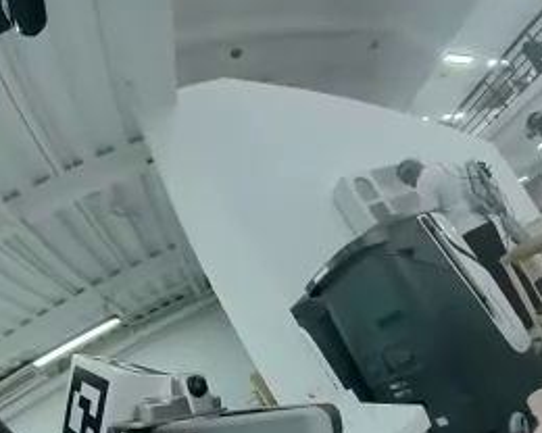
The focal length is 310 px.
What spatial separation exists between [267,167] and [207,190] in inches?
48.42

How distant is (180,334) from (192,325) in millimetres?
205

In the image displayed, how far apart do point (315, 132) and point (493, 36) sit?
15.813ft

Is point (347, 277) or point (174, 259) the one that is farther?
point (174, 259)

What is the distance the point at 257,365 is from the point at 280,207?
1.519 m

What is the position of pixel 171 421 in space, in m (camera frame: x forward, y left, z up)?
(0.173, 0.069, -0.123)

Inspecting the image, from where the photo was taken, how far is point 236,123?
3123mm

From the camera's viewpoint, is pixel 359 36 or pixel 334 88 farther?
pixel 334 88

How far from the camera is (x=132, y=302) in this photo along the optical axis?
404.5cm

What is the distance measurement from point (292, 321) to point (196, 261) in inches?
101.99

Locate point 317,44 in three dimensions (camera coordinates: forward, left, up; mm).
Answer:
(5577, -695, 3077)

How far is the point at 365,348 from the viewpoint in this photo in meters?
1.191

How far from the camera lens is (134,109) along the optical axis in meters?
2.047

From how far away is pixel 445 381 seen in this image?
2.920 feet

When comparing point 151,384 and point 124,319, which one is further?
point 124,319

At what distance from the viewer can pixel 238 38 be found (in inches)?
196.15

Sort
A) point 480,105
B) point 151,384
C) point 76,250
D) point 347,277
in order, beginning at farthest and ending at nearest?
point 480,105 → point 76,250 → point 347,277 → point 151,384

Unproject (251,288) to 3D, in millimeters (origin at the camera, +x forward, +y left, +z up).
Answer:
(1505, 101, -337)

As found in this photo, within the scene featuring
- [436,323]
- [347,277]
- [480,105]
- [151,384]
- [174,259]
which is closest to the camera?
[151,384]

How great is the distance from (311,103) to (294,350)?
290.1 centimetres

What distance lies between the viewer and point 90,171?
2238 millimetres

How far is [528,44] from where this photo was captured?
4373 mm

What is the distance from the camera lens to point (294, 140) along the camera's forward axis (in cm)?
314.6
